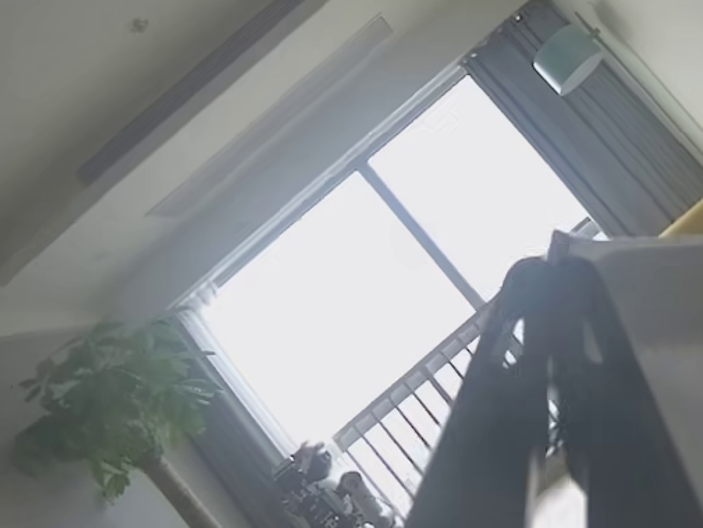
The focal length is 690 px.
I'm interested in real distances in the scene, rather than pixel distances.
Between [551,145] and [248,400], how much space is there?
2147 millimetres

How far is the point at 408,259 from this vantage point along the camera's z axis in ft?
13.201

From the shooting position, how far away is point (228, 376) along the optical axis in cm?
410.5

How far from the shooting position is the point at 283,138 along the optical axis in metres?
3.960

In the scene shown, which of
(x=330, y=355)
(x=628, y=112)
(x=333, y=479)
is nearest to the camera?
(x=333, y=479)

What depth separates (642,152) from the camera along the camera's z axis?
3.465 metres

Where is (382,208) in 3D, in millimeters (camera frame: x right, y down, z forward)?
(174, -321, 4086)

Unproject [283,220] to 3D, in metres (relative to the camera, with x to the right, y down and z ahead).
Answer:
(-0.377, -0.256, 4.205)

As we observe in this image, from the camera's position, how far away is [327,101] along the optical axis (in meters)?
3.932

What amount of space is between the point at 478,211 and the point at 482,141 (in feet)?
1.355

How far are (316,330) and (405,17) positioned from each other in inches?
72.00

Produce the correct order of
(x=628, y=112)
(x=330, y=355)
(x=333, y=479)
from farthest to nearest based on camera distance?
(x=330, y=355)
(x=628, y=112)
(x=333, y=479)

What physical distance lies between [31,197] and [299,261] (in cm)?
143.2

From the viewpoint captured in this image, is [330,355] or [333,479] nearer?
[333,479]

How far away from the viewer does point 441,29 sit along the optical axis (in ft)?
12.394

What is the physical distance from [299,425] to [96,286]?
1.308m

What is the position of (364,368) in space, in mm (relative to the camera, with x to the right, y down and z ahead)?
(84, 580, 4069)

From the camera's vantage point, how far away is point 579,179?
3.614 m

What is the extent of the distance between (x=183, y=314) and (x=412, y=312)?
125.7cm

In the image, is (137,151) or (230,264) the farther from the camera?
(230,264)

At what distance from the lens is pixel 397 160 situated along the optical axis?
160.61 inches

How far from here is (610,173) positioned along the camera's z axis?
3536mm

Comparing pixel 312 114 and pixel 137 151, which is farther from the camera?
pixel 312 114
